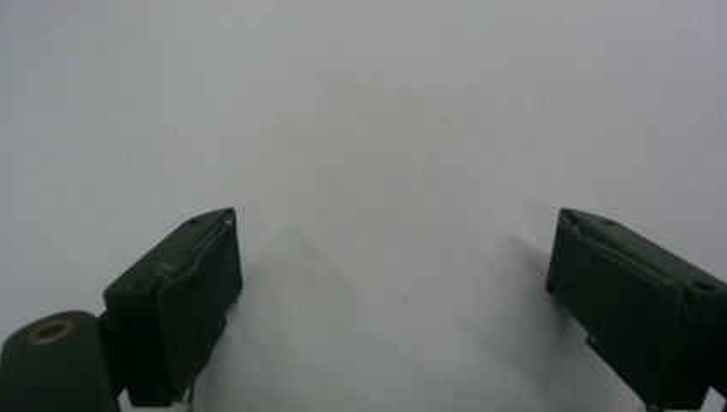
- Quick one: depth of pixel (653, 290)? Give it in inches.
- I'd estimate 2.4 in.
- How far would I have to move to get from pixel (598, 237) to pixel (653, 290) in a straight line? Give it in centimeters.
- It's about 1.6 cm.
